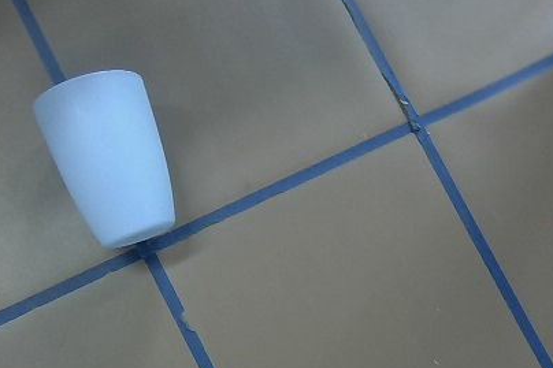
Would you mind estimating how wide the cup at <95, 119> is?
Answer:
That'd be about 2.7 inches.
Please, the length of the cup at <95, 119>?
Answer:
Roughly 4.5 inches.
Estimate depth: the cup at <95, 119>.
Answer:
It's 16.3 inches away.
